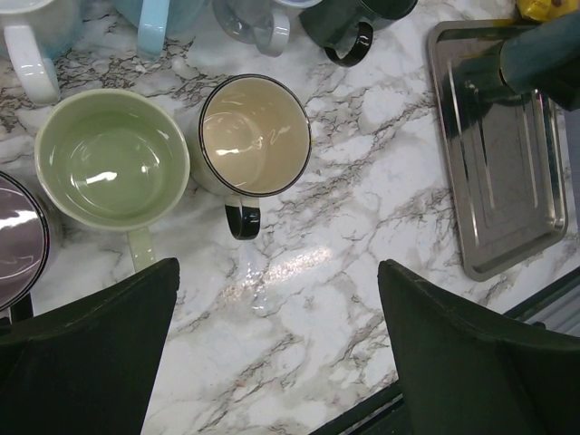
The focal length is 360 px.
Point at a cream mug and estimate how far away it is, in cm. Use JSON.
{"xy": [248, 136], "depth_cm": 34.2}
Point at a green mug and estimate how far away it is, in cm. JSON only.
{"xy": [111, 156], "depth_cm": 29.2}
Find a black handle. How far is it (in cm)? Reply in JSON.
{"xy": [242, 221], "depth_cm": 26.9}
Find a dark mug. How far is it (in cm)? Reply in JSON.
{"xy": [339, 24], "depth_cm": 32.8}
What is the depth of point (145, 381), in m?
0.116
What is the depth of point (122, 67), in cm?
29.5
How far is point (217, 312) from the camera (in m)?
0.338
